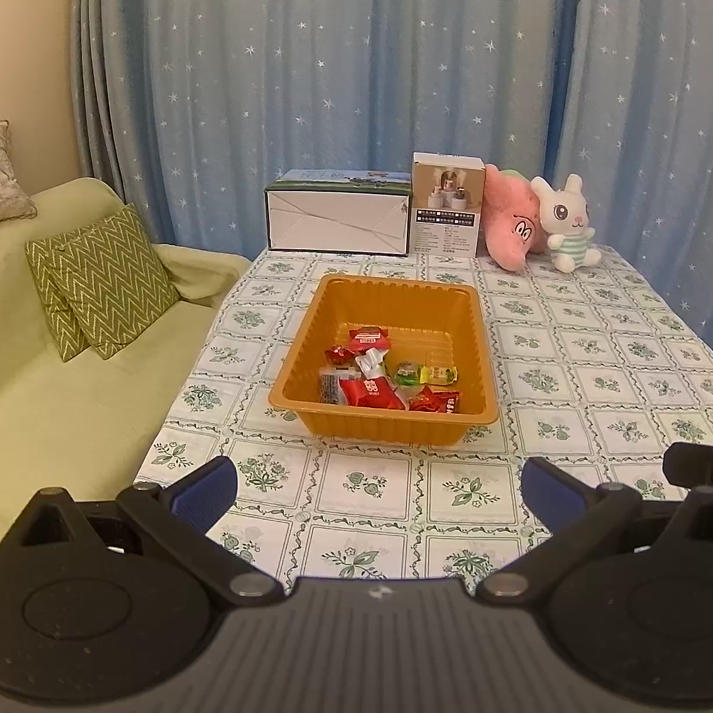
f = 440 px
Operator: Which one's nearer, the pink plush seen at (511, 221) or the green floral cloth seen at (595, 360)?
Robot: green floral cloth
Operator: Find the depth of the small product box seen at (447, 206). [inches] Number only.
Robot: 30.8
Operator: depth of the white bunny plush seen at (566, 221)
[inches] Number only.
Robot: 29.5
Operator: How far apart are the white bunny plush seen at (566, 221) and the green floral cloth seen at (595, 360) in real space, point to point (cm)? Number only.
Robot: 32.1
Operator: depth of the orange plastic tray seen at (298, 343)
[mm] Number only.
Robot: 474
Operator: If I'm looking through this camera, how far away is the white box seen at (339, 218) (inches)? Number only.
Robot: 31.1
